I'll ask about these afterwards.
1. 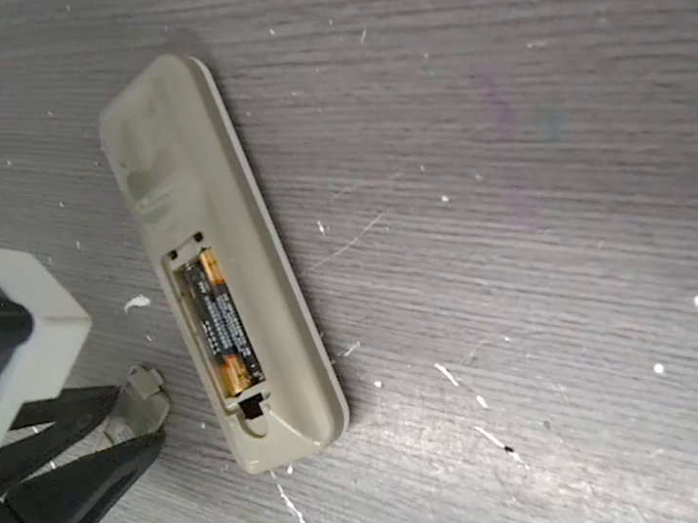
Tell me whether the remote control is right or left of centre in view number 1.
Left.
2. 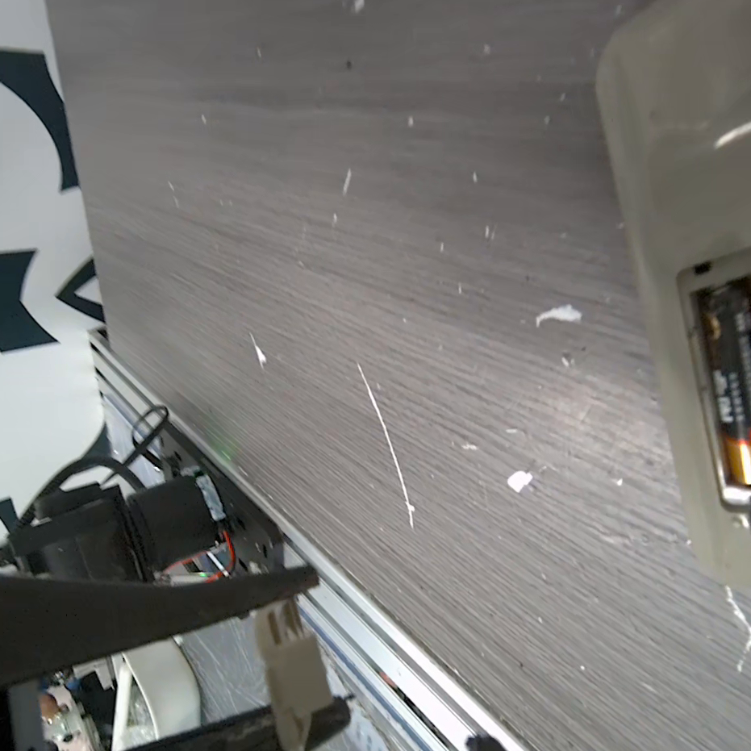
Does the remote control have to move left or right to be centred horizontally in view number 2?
Left.
